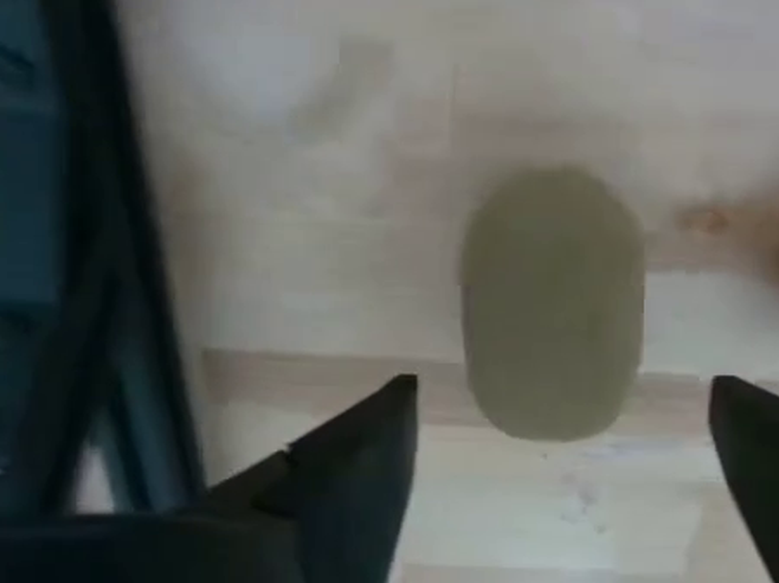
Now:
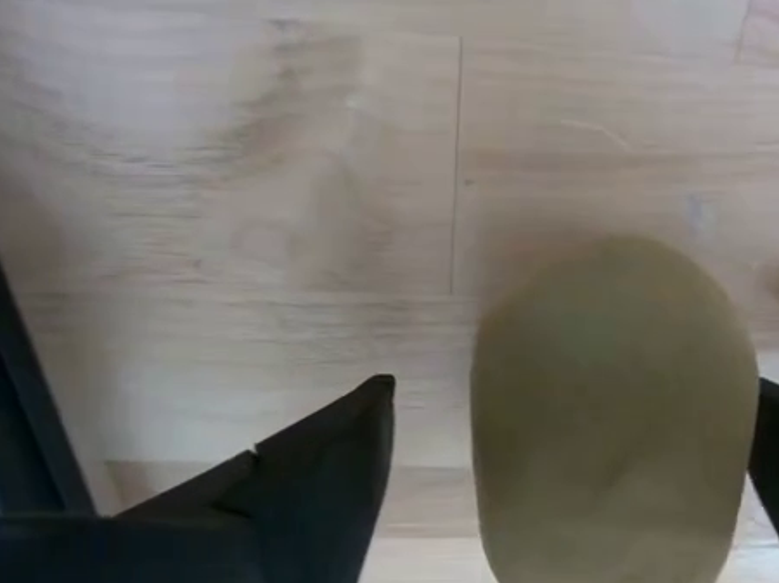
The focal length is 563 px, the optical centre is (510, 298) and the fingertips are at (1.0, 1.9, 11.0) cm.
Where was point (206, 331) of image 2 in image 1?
[287, 245]
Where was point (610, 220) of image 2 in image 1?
[560, 165]
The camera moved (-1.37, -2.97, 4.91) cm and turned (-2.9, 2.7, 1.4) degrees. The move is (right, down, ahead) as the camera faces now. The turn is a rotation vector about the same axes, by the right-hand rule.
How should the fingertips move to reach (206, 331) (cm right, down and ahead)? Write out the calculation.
Same point in image 1: (287, 245)
Lens distortion: small
Without the rotation = (287, 245) rotated by (2.9, -2.7, -1.4) degrees = (253, 221)
Disparity in y = 221 - 331 = -110 px
Pixels from centre = 221 - 298 = -77 px
Depth = (focal length · move down - pixels from centre · move ahead) / disparity = (563 · (-2.97) - (-77) · 4.91) / (-110) = (-1672.11 - (-378.07)) / (-110) = -1294.04 / (-110) = 11.8 cm
Right of the camera = (x - centre x) · depth / focal length = (206 - 510) · 11.8 / 563 = -6.4 cm
Down from the camera = (y - centre y) · depth / focal length = (331 - 298) · 11.8 / 563 = 0.7 cm
Offset = (right, down, depth) - fingertips = (-6.4, 0.7, 11.8) - (1.0, 1.9, 11.0) = (-7.4, -1.2, 0.8) cm
Between the fingers? no
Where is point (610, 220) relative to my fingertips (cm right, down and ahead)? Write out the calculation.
Same point in image 1: (560, 165)
Lens distortion: small
Without the rotation = (560, 165) rotated by (2.9, -2.7, -1.4) degrees = (530, 134)
Disparity in y = 134 - 220 = -86 px
Pixels from centre = 134 - 298 = -164 px
Depth = (focal length · move down - pixels from centre · move ahead) / disparity = (563 · (-2.97) - (-164) · 4.91) / (-86) = (-1672.11 - (-805.24)) / (-86) = -866.87 / (-86) = 10.1 cm
Right of the camera = (x - centre x) · depth / focal length = (610 - 510) · 10.1 / 563 = 1.8 cm
Down from the camera = (y - centre y) · depth / focal length = (220 - 298) · 10.1 / 563 = -1.4 cm
Offset = (right, down, depth) - fingertips = (1.8, -1.4, 10.1) - (1.0, 1.9, 11.0) = (0.8, -3.3, -0.9) cm
Between the fingers? no
